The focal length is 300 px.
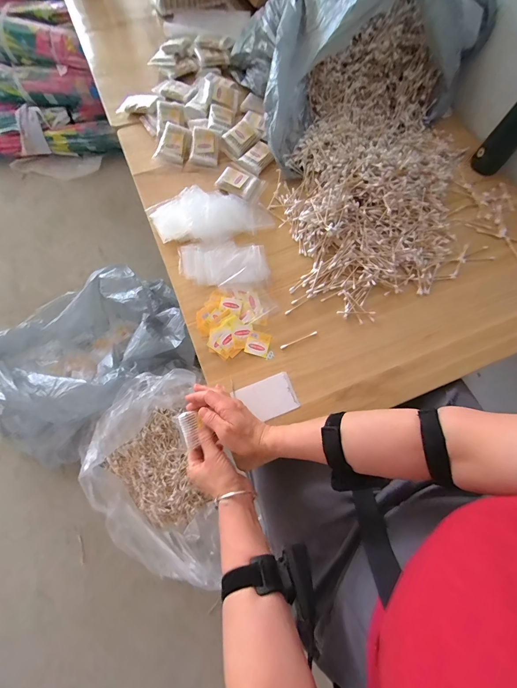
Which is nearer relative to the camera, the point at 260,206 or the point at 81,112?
the point at 260,206

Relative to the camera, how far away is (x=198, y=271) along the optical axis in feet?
1.78

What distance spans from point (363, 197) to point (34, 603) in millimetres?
1252

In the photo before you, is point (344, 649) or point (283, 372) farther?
point (283, 372)

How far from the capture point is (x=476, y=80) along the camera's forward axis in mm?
548

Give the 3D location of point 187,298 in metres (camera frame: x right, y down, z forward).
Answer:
(-0.124, -0.080, 0.527)

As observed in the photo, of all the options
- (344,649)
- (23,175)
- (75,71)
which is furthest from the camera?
(23,175)

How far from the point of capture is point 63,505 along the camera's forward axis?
0.85 m

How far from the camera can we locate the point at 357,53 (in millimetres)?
581

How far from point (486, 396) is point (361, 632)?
2.014ft

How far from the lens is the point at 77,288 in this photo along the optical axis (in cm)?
102.6

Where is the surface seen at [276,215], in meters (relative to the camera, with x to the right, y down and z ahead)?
(0.035, -0.250, 0.584)

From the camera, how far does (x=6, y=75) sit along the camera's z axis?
1055mm

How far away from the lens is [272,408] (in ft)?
1.57

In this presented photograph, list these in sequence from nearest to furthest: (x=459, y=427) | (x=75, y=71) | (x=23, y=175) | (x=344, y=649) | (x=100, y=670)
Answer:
(x=459, y=427)
(x=344, y=649)
(x=100, y=670)
(x=75, y=71)
(x=23, y=175)

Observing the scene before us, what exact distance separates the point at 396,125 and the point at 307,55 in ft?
0.70

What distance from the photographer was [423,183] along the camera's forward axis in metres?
0.53

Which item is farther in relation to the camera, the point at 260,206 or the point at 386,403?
the point at 260,206

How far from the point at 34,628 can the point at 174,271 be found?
102.0 cm

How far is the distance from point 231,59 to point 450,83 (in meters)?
0.46

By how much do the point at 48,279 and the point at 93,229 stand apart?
27.1cm

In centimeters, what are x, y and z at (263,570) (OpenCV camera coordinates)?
(0.5, 24.5, 32.6)

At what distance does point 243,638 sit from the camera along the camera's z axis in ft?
0.93
